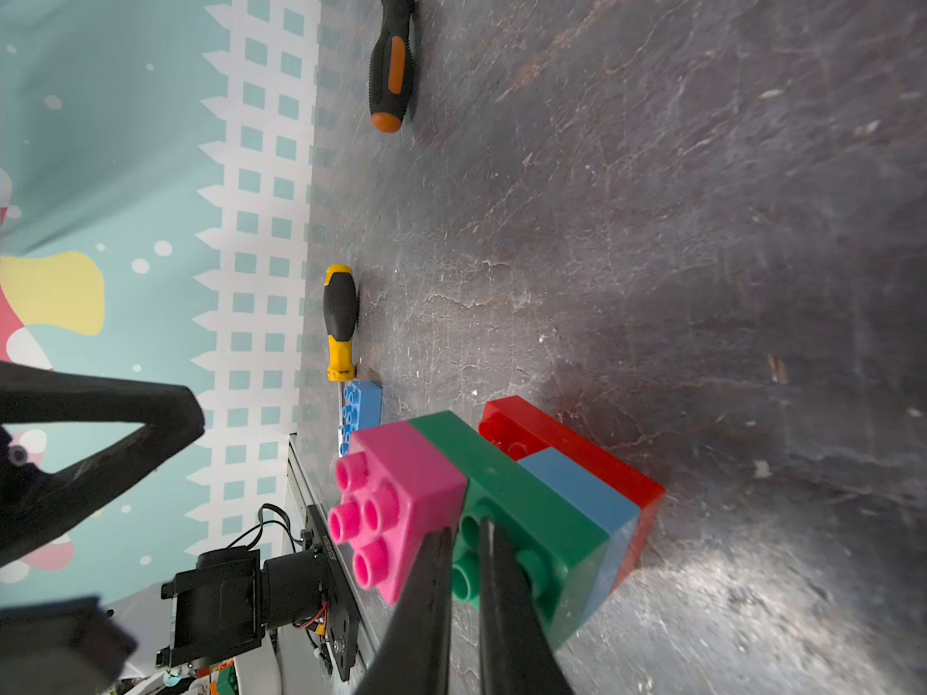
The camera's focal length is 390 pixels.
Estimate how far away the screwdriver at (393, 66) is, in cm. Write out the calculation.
True size ~ 3.2 cm
Edges: (369, 65), (413, 67)
Apparent size = sqrt((413 - 369)**2 + (67 - 65)**2) = 44 px
Depth = focal length * true size / apparent size = 390 * 3.2 / 44 = 28.4 cm
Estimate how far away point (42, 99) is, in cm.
49.4
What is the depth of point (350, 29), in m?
0.453
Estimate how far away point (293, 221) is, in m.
0.665
